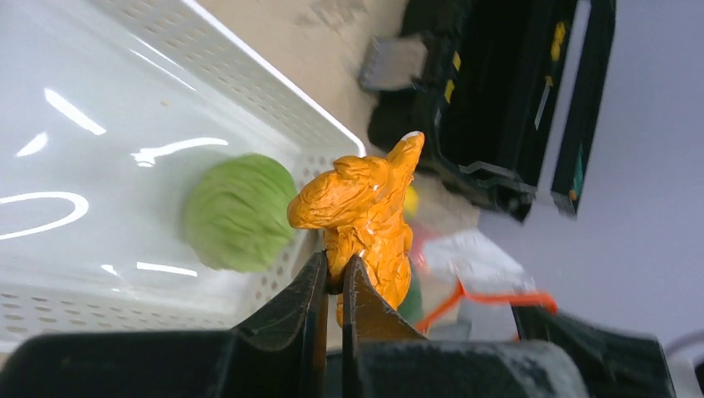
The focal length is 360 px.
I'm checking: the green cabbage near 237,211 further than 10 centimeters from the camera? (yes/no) Yes
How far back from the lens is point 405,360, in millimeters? Roughly 32 millimeters
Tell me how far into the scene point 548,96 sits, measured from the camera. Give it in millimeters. Roughly 574 millimeters
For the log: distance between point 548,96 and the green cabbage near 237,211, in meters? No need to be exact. Roughly 0.54 meters
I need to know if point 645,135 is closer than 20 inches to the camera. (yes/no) No
